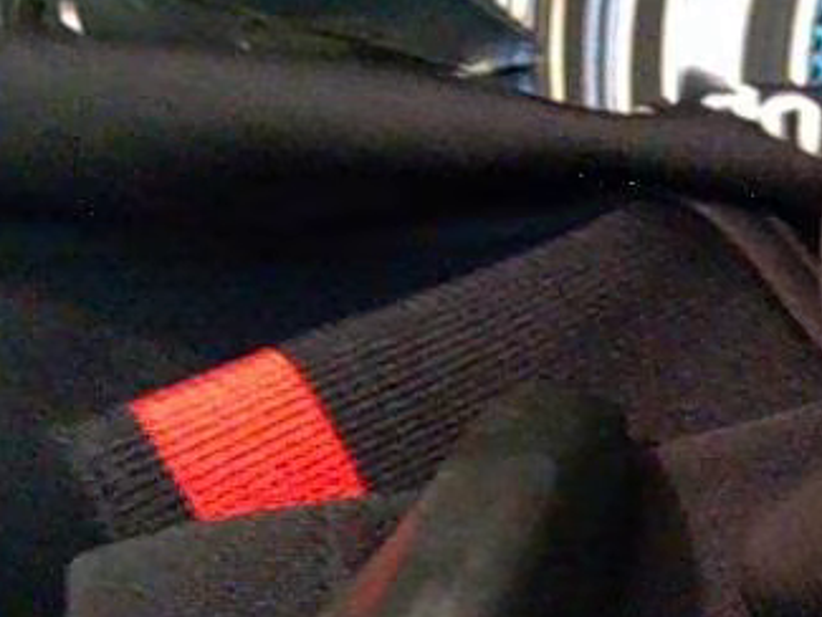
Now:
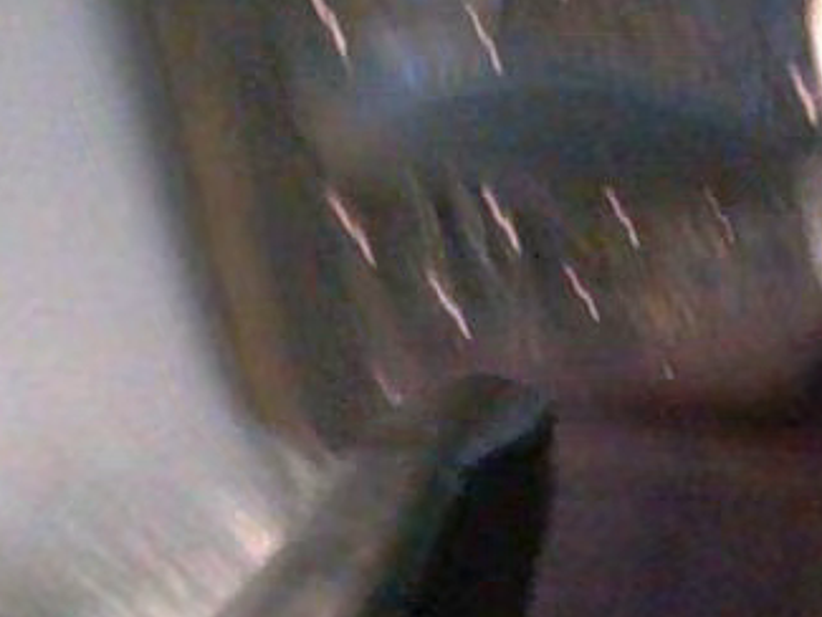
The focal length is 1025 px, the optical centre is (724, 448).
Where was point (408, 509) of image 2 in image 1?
on the gripper
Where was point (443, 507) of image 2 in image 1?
on the gripper
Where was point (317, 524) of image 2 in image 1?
on the gripper
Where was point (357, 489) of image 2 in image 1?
on the gripper
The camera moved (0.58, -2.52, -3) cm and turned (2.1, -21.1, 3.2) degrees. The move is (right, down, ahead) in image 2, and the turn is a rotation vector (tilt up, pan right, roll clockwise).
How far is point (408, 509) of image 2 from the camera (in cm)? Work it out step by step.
Same point in image 1: it moves with the camera, so can't triangulate
Depth ~ 6.7 cm
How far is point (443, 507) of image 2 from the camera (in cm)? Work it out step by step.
Same point in image 1: it moves with the camera, so can't triangulate
Depth ~ 6.9 cm
